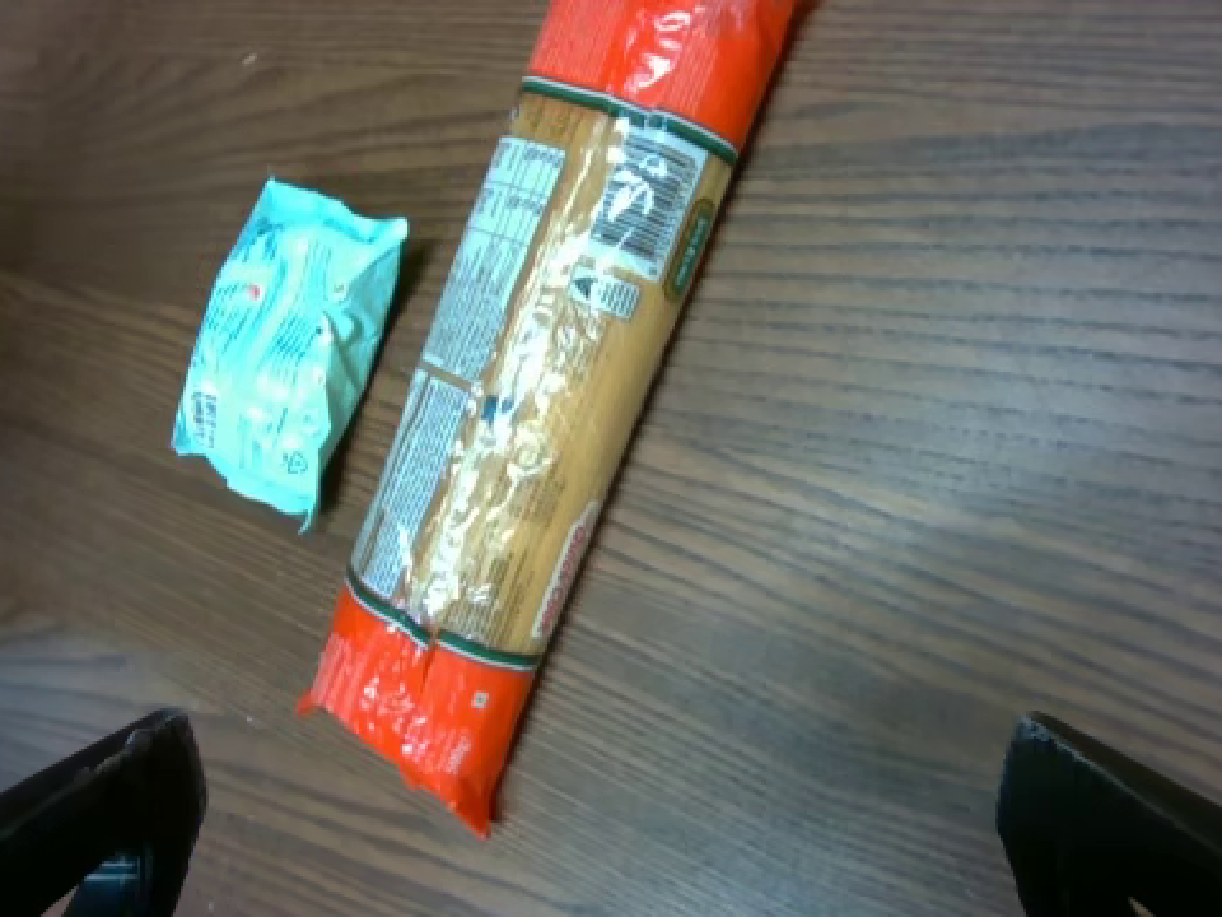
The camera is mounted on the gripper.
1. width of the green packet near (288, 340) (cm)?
7.1 centimetres
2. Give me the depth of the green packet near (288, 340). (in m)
0.326 metres
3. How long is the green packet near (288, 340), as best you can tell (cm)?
12.6 centimetres
